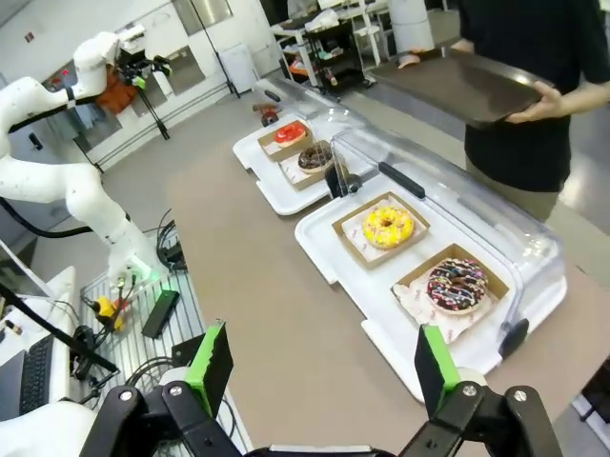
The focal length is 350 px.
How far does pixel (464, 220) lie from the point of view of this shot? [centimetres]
Depth: 37.3 cm.

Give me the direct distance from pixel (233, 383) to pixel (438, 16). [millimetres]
5262 mm or so.

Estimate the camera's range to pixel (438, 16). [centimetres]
Approximately 400.2 cm.

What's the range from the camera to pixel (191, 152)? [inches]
That's 126.2 in.

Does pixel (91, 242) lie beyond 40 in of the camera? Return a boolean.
True

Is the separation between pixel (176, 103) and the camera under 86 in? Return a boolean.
False

